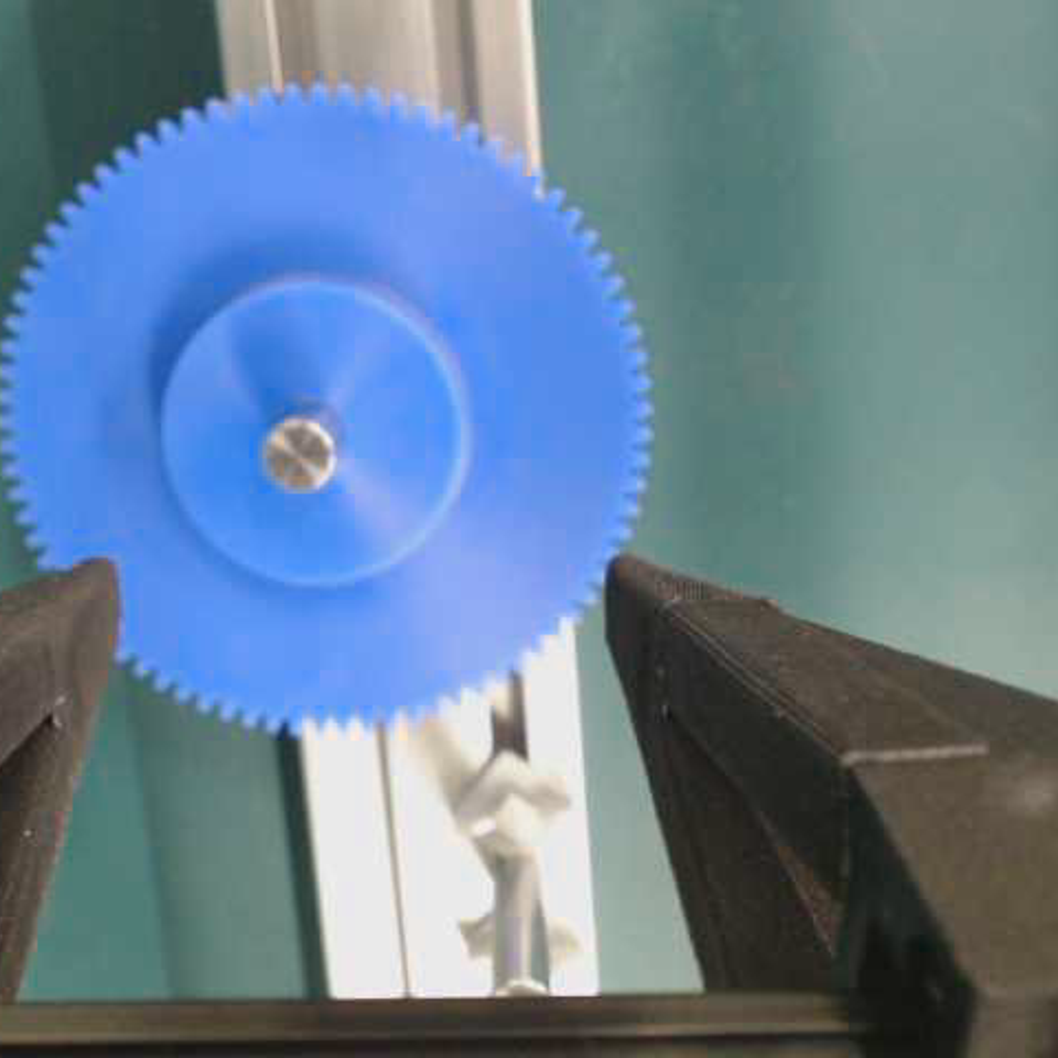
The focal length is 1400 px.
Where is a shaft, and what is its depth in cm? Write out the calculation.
Position in the image: (298, 452)
Endpoints: (299, 417), (299, 490)
Span in the image = 490 - 417 = 73 px
Real span: about 1.2 cm
Depth = focal length * real span / span in the image = 1400 * 1.2 / 73 = 23.0 cm
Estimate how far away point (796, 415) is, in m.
0.309
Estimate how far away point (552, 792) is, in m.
0.297
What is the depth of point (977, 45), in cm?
28.8
